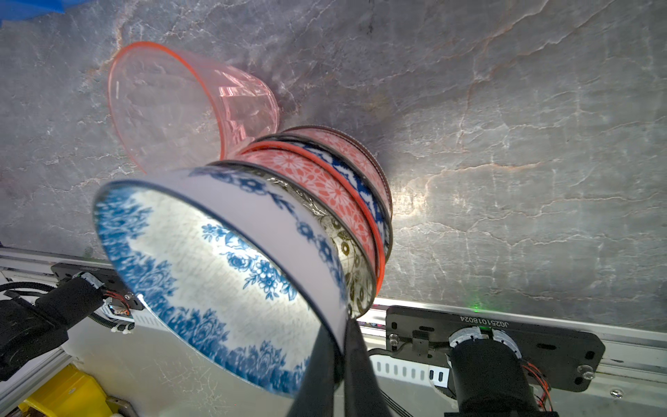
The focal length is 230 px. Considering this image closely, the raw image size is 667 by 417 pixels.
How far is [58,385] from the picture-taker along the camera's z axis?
1.875 feet

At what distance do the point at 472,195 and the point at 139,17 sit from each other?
1.103ft

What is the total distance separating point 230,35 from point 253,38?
0.85 inches

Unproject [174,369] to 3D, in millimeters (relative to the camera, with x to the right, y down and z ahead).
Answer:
(-327, 317, 469)

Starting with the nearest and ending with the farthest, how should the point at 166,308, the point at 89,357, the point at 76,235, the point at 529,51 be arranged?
the point at 166,308 < the point at 529,51 < the point at 76,235 < the point at 89,357

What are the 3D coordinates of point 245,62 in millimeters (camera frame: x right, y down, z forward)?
(-81, -114, 206)

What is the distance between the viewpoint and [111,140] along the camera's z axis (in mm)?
284

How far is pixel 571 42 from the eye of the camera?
0.149 meters

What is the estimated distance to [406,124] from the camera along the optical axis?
19.2 cm

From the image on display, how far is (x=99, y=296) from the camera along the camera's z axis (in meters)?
0.394

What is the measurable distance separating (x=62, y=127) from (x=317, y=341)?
1.398ft

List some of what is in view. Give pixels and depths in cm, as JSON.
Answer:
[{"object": "top bowl", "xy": [216, 260], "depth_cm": 14.3}]

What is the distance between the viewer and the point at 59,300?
0.350 metres

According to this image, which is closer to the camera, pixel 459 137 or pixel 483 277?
pixel 459 137

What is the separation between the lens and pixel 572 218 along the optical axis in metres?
0.187

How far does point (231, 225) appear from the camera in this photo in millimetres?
68

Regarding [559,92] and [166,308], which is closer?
[166,308]

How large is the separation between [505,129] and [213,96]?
7.89 inches
